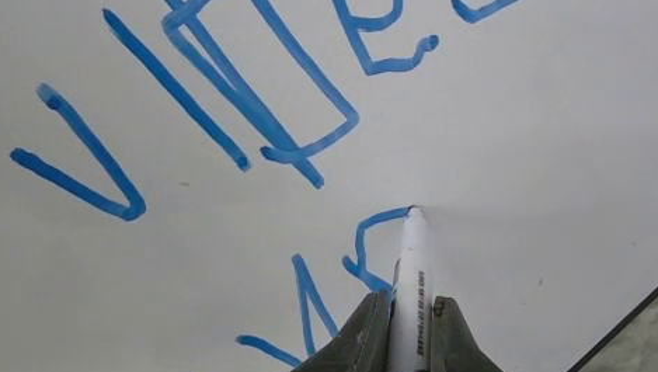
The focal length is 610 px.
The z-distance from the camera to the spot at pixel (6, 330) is 0.154 metres.
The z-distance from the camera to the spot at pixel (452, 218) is 0.197 metres.
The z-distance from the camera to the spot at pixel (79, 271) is 0.155 metres.
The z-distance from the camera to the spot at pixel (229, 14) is 0.143 metres.
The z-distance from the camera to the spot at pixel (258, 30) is 0.147 metres.
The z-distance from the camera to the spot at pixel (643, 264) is 0.258 metres.
